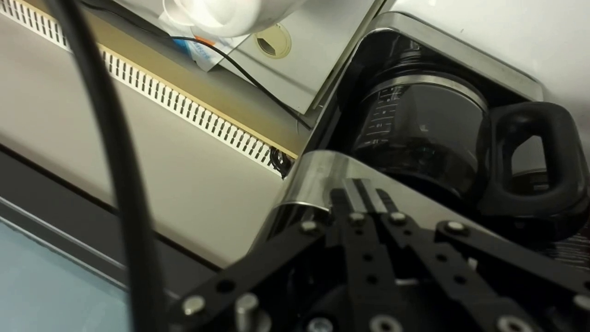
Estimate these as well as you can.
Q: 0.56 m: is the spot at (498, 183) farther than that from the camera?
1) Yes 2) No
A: 2
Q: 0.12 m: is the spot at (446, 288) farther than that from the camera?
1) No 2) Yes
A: 1
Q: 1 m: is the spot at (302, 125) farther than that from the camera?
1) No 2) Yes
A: 1
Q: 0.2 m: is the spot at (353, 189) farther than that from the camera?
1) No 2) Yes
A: 1
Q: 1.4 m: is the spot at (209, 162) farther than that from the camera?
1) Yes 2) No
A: 2
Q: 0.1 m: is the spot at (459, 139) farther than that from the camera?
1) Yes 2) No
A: 1
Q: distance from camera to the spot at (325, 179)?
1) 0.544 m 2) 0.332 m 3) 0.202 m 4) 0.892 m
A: 3
